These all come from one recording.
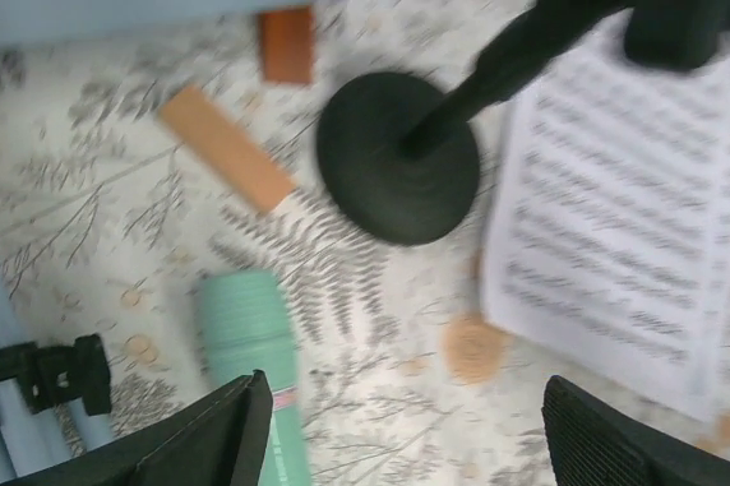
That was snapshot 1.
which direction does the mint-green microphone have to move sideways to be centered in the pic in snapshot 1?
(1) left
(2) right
(2)
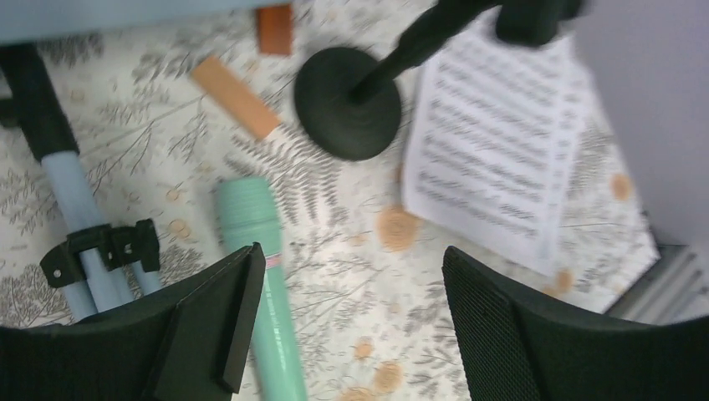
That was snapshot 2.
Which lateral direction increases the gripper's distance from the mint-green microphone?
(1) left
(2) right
(2)
